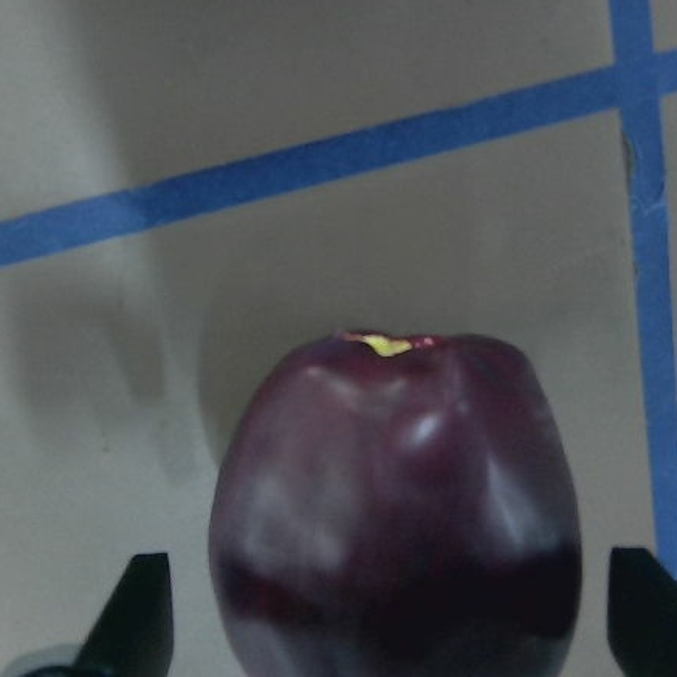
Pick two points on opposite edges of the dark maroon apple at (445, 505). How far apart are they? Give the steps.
True size ≈ 8.4 cm
Opposite edges: (214, 505), (577, 505)
Apparent size = 577 - 214 = 363 px
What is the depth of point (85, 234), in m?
0.161
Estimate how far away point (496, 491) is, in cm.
14.3
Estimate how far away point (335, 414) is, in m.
0.143
